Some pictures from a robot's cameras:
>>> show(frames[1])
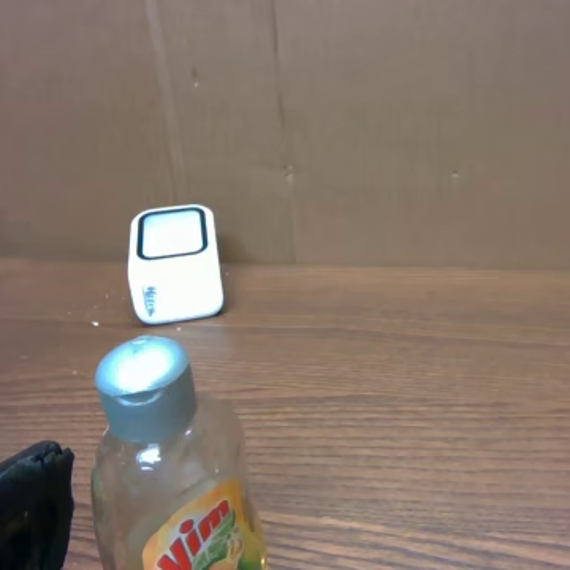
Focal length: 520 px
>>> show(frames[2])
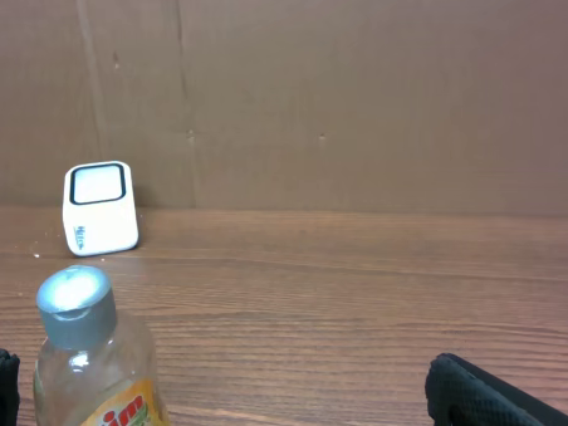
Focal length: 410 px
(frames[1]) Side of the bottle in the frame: left.
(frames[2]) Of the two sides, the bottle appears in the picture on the left.
